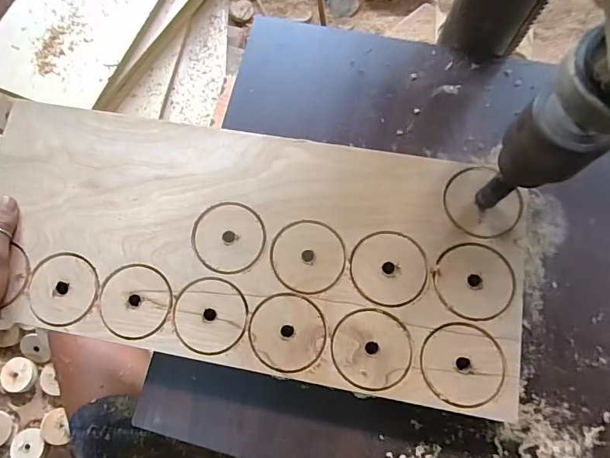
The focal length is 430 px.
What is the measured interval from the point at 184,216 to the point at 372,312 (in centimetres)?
18.8

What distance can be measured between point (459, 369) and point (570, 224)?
0.583ft

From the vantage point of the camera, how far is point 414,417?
37.0cm

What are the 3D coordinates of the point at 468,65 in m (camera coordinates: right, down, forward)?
(0.162, -0.166, 0.475)

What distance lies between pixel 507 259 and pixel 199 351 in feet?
0.902

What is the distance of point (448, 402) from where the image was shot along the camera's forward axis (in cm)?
35.8

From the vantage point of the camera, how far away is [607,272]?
1.372 ft

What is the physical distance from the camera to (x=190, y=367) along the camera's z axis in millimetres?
368

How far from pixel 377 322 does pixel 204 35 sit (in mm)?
689

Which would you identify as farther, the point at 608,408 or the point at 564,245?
the point at 564,245

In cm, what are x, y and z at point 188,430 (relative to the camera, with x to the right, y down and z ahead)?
(-10.2, 17.4, 35.7)

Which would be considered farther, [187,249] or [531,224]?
[531,224]

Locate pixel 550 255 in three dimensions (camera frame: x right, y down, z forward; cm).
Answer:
(21.6, 2.4, 41.8)

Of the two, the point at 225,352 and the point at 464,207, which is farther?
the point at 464,207

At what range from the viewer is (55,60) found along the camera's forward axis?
0.681 meters

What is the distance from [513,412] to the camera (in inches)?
14.03

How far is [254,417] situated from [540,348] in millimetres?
250

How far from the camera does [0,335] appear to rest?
0.771 m

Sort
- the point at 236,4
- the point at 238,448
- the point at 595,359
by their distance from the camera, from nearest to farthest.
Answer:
the point at 238,448, the point at 595,359, the point at 236,4

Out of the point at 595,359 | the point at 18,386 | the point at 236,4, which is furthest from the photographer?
the point at 236,4

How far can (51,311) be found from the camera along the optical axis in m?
0.358

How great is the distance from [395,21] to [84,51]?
2.258 ft

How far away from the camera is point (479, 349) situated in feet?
1.213
